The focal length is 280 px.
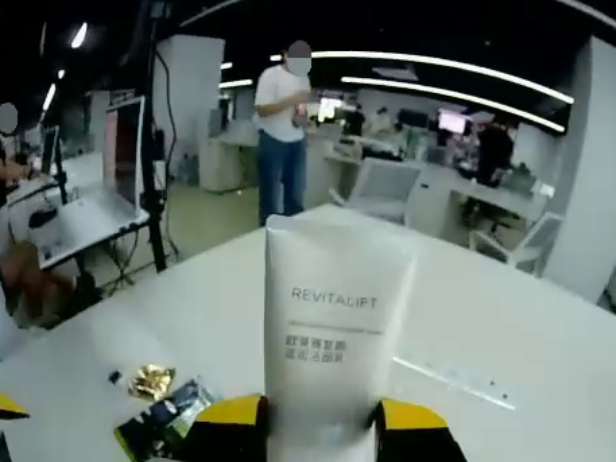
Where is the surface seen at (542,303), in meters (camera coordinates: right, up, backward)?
(0.648, -0.179, -0.573)

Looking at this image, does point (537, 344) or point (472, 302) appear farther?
point (472, 302)

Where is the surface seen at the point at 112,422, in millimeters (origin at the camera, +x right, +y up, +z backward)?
(-265, -237, -243)

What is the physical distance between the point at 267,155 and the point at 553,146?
5427mm

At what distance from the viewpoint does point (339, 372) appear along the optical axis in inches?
3.65

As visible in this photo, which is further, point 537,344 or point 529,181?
point 529,181

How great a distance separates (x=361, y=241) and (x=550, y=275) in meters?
2.891

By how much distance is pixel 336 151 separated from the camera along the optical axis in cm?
264.3

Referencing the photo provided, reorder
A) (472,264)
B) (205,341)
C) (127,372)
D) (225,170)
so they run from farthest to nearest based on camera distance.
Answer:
1. (225,170)
2. (472,264)
3. (205,341)
4. (127,372)

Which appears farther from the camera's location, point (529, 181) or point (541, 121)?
point (541, 121)

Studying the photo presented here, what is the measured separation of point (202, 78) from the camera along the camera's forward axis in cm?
393.9

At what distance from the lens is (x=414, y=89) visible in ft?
15.268

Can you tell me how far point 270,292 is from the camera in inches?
3.93

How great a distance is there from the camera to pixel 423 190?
2.058 meters

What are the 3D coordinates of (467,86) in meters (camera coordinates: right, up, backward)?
(2.872, 2.810, -4.237)

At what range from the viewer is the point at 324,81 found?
5.079m

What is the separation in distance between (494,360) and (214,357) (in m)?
0.485

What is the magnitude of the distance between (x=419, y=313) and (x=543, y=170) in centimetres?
574.3

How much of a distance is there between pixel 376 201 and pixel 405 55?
387.5cm

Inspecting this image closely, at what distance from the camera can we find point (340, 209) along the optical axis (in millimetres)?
1082

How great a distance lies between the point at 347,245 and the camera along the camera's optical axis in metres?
0.101

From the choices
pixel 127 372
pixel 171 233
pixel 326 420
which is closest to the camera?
pixel 326 420

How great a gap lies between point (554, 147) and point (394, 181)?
4830 mm
